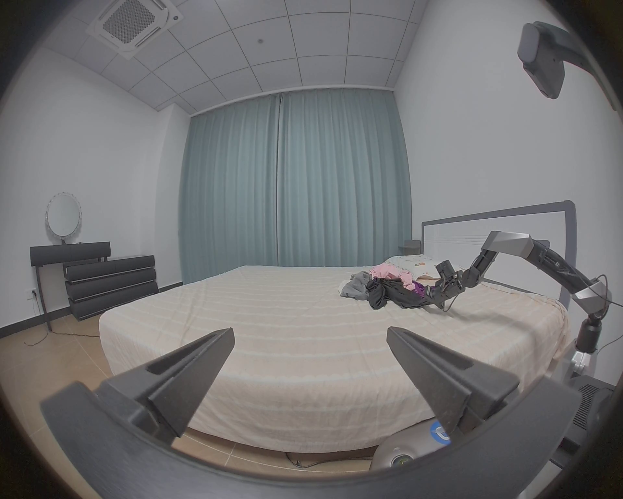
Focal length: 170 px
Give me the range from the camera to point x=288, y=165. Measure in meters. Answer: Around 1.98 meters
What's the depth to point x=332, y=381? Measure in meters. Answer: Around 0.30 meters
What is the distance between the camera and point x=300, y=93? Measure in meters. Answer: Around 1.90 meters
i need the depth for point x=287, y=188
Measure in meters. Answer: Around 2.01 meters
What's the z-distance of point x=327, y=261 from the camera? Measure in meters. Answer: Around 2.02 meters
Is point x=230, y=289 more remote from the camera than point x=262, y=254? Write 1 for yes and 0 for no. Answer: 0
